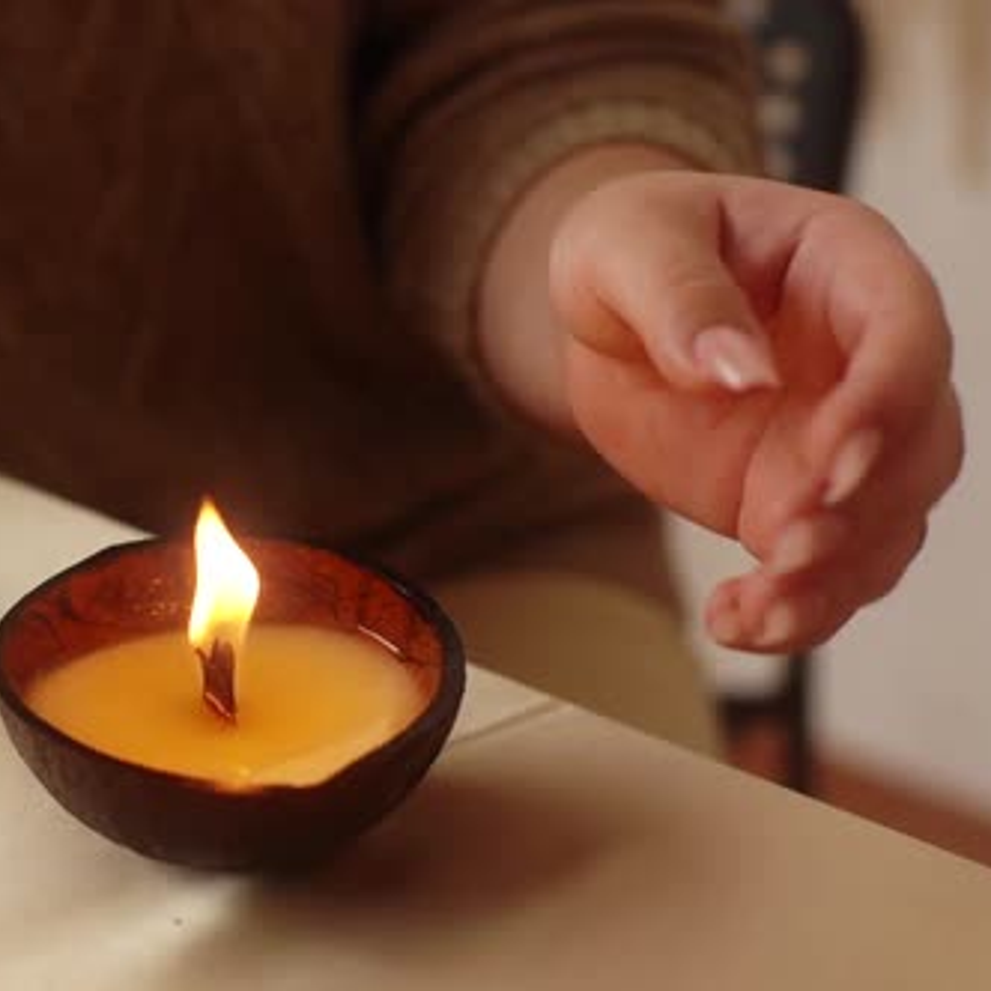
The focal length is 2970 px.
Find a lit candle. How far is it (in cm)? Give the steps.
Location: (234, 688)
Endpoints: (34, 685), (422, 693)
Apparent size = √((422 - 34)² + (693 - 685)²) = 388 px
Actual size ≈ 9.5 cm
Depth = focal length · actual size / apparent size = 2970 · 9.5 / 388 = 72.7 cm
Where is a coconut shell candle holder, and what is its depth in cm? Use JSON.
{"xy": [228, 699], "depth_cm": 72.2}
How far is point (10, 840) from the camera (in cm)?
73.6
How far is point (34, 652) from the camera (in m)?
0.736
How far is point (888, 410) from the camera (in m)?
0.702
